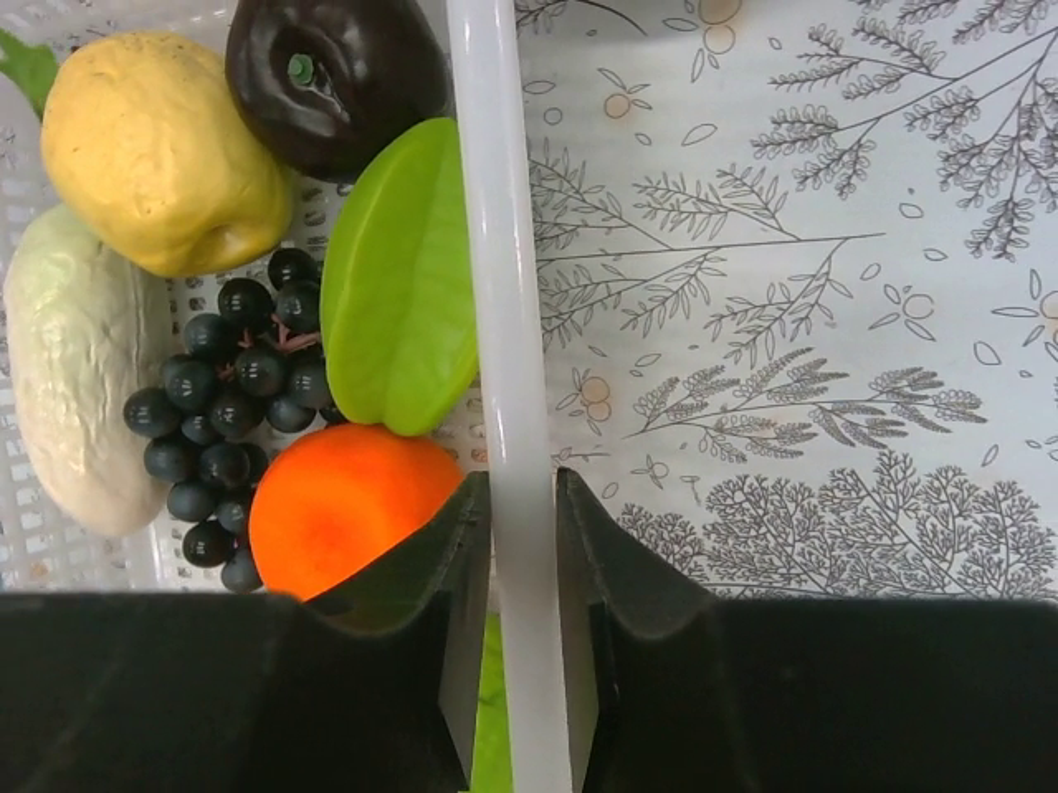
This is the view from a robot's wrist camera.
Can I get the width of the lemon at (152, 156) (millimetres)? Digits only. 58
